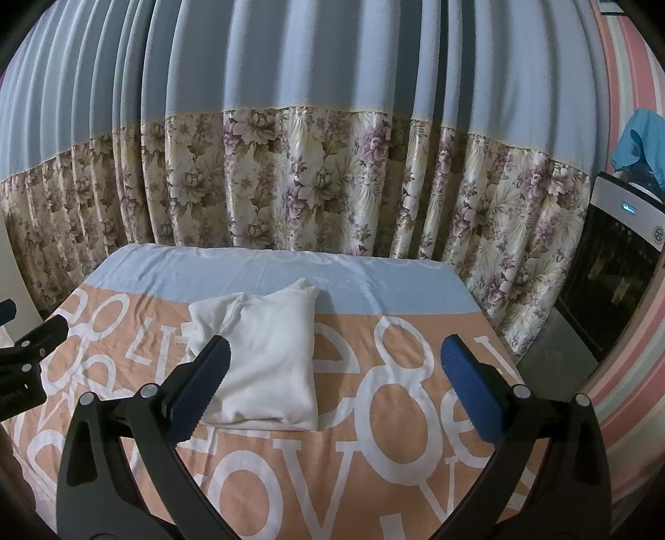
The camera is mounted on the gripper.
What's the camera's distance to the point at <489, 298>? In centimeters, please. Digits only.
77.6
distance from the garment near <266, 366> to the point at <489, 298>? In centimeters, please. Digits only.
78.6
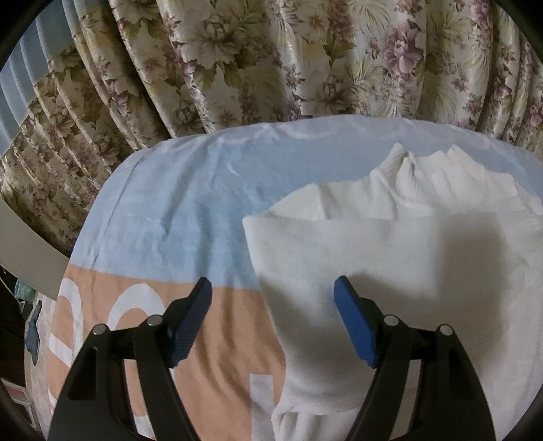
What's the camera's distance to the point at <162, 90>? In centimeters, please. Digits only.
38.8
distance from the point at <166, 138> to the point at <147, 71>? In centimeters, please. Digits only.
21.2
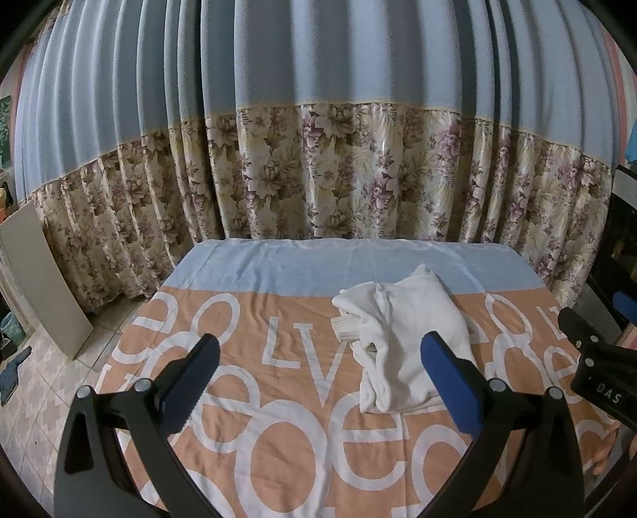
What's the camera's distance to the small white garment near <402, 338>? In centimeters, please. Digits only.
34.4
distance from the point at <121, 259> to the small white garment near <402, 338>? In centimeters, please. Digits only.
153.6
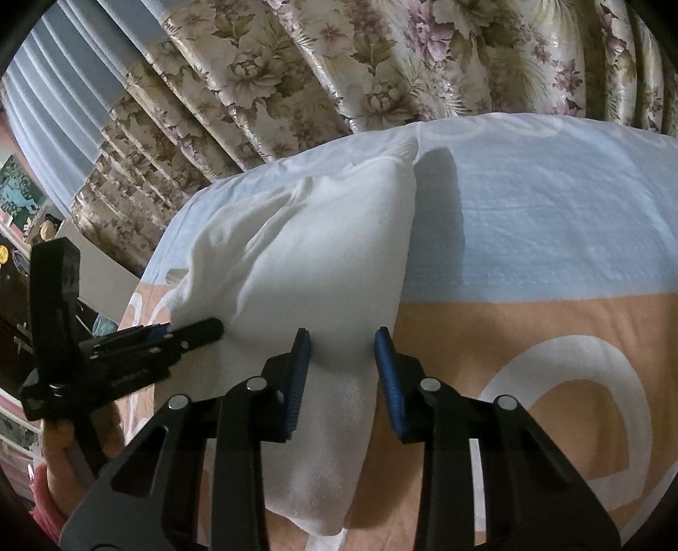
What's the camera's distance to the point at <410, 334>? In centimeters, please. Digits only.
15.8
distance from the point at <404, 325> to the point at <502, 362>? In centimeters, please. Digits only.
6.8
